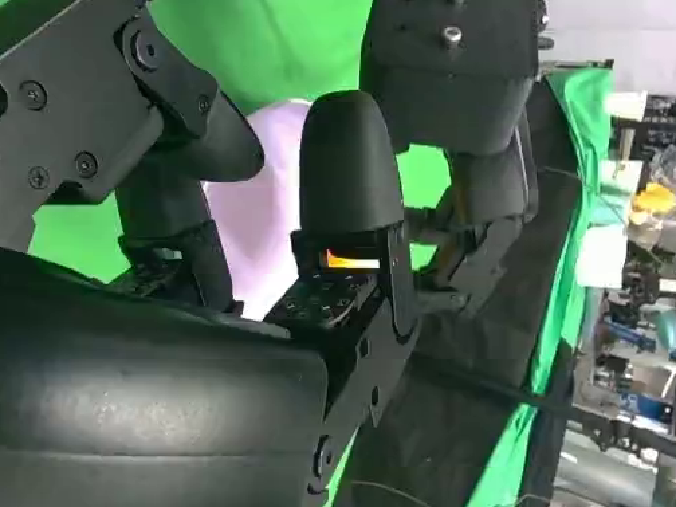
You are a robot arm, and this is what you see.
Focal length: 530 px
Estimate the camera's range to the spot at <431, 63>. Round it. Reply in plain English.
I'd estimate 6 inches.

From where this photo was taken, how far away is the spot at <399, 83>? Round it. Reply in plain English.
Estimated at 6 inches.

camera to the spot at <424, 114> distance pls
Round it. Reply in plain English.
It's roughly 6 inches from the lens.

